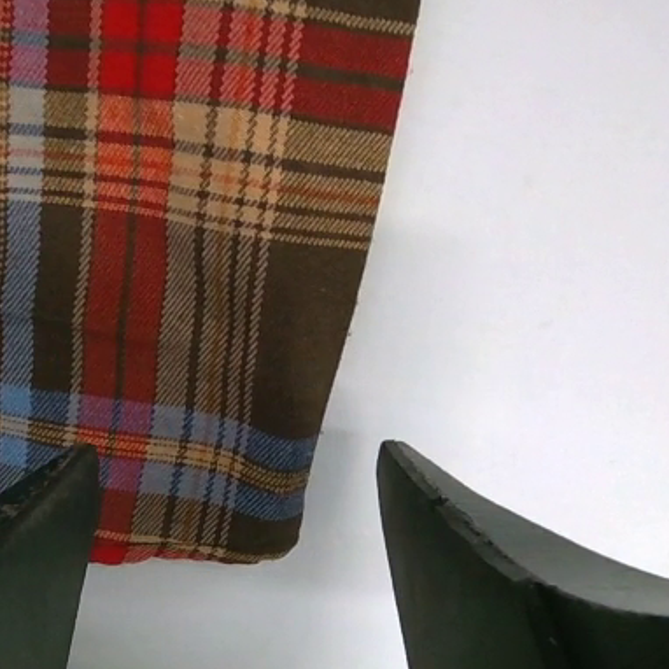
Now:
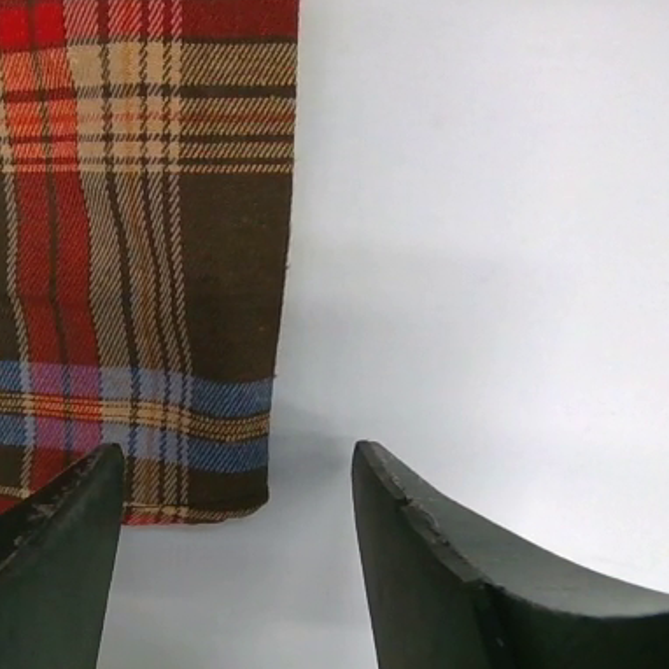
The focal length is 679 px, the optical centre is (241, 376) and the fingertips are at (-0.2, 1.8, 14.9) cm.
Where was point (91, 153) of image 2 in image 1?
[183, 205]
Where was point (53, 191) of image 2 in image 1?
[133, 232]
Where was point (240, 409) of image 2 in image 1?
[293, 463]
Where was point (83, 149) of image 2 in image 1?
[174, 200]
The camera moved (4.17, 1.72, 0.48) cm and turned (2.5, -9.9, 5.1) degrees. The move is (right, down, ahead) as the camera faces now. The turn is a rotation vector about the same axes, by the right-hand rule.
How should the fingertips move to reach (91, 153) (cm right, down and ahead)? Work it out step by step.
Same point in image 1: (183, 205)
Lens distortion: small
With the camera's turn undone = (183, 205) rotated by (-2.5, 9.9, -5.1) degrees = (287, 237)
Disparity in x = 287 − 91 = 196 px
Pixels from centre = 287 − 241 = 46 px
Depth = (focal length × move right − pixels from centre × move ahead) / disparity = (679 × 4.17 − 46 × 0.48) / 196 = (2831.43 − 22.08) / 196 = 2809.35 / 196 = 14.3 cm
Right of the camera = (x − centre x) × depth / focal length = (91 − 241) × 14.3 / 679 = -3.2 cm
Down from the camera = (y − centre y) × depth / focal length = (153 − 376) × 14.3 / 679 = -4.7 cm
From the fingertips = (right, down, depth) − fingertips = (-3.2, -4.7, 14.3) − (-0.2, 1.8, 14.9) = (-3.0, -6.5, -0.6) cm
Would closing now pinch that exact spot? no
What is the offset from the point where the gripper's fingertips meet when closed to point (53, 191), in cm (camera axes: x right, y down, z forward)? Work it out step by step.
Same point in image 1: (133, 232)
Lens distortion: small
With the camera's turn undone = (133, 232) rotated by (-2.5, 9.9, -5.1) degrees = (241, 269)
Disparity in x = 241 − 53 = 188 px
Pixels from centre = 241 − 241 = 0 px
Depth = (focal length × move right − pixels from centre × move ahead) / disparity = (679 × 4.17 − 0 × 0.48) / 188 = (2831.43 − 0) / 188 = 2831.43 / 188 = 15.1 cm
Right of the camera = (x − centre x) × depth / focal length = (53 − 241) × 15.1 / 679 = -4.2 cm
Down from the camera = (y − centre y) × depth / focal length = (191 − 376) × 15.1 / 679 = -4.1 cm
From the fingertips = (right, down, depth) − fingertips = (-4.2, -4.1, 15.1) − (-0.2, 1.8, 14.9) = (-4.0, -5.9, 0.2) cm
Would closing now pinch that exact spot? no
